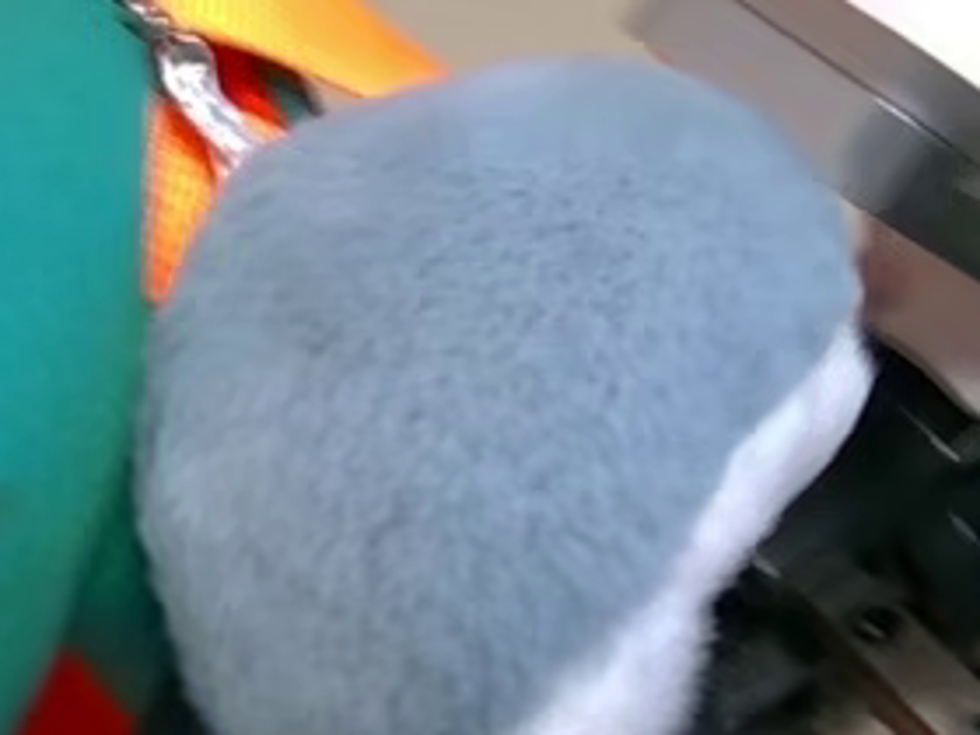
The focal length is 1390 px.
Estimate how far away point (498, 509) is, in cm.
9.6
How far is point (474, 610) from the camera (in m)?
0.095
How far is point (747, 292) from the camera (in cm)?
10.4
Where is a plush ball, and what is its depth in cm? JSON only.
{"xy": [484, 442], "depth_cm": 9.7}
